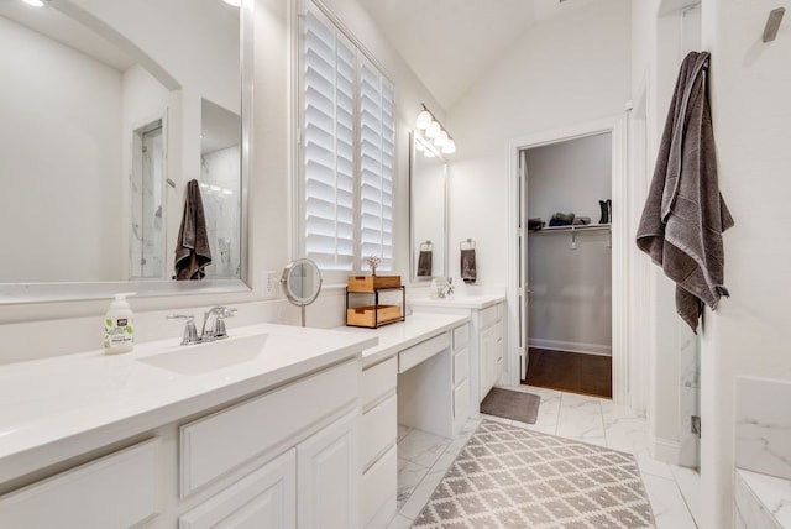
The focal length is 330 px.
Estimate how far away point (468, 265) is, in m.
3.186
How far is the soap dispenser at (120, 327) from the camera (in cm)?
89.9
